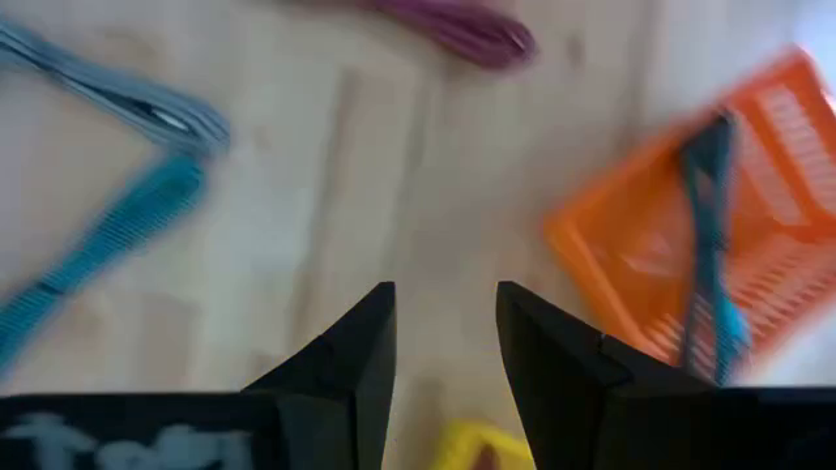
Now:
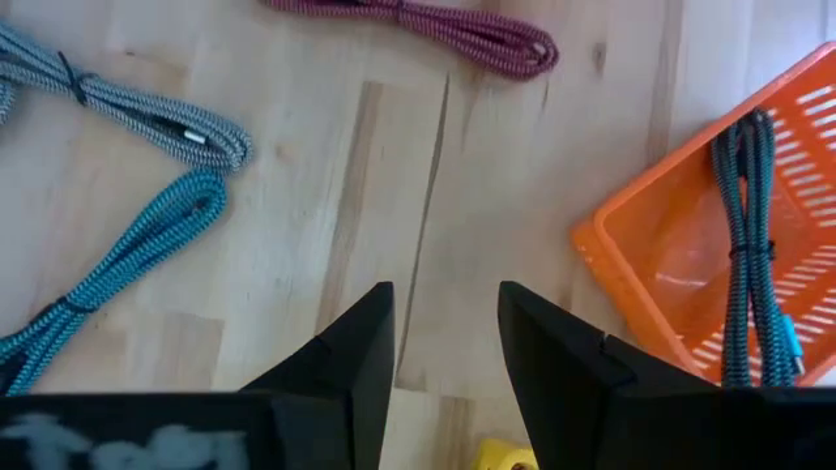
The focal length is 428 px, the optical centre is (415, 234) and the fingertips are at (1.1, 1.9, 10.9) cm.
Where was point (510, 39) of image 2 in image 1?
[489, 31]
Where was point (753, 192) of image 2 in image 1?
[716, 192]
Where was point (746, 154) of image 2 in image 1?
[711, 155]
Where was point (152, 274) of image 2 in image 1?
[129, 258]
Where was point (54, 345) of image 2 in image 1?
[32, 328]
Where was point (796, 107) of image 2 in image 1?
[762, 112]
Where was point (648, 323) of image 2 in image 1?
[609, 312]
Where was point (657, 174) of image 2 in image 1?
[625, 173]
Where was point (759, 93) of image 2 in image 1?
[728, 94]
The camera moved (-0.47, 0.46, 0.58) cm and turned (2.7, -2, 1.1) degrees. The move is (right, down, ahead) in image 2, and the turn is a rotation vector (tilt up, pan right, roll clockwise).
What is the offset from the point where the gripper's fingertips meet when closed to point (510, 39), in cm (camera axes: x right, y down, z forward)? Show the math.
Match in image 1: (489, 31)
Lens distortion: small
With the camera's turn undone = (489, 31) rotated by (-2.7, 2, -1.1) degrees = (499, 52)
Shift in y = 52 - 39 = 13 px
Pixels from centre = 52 - 234 = -182 px
Depth = (focal length * move down - pixels from centre * move ahead) / shift = (428 * 0.46 - (-182) * 0.58) / 13 = (196.88 - (-105.56)) / 13 = 302.44 / 13 = 23.3 cm
Right of the camera = (x - centre x) * depth / focal length = (510 - 415) * 23.3 / 428 = 5.2 cm
Down from the camera = (y - centre y) * depth / focal length = (39 - 234) * 23.3 / 428 = -10.6 cm
From the fingertips = (right, down, depth) - fingertips = (5.2, -10.6, 23.3) - (1.1, 1.9, 10.9) = (4.1, -12.5, 12.4) cm
Between the fingers? no
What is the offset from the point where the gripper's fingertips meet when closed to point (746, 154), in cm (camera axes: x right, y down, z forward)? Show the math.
Match in image 1: (711, 155)
Lens distortion: small, but the parallax is too slight for a reliable depth
Estimated depth: about 21.6 cm
Right of the camera: about 17.0 cm
Down from the camera: about -4.1 cm
From the fingertips = (right, down, depth) - fingertips = (17.0, -4.1, 21.6) - (1.1, 1.9, 10.9) = (15.9, -6.0, 10.7) cm
Between the fingers? no
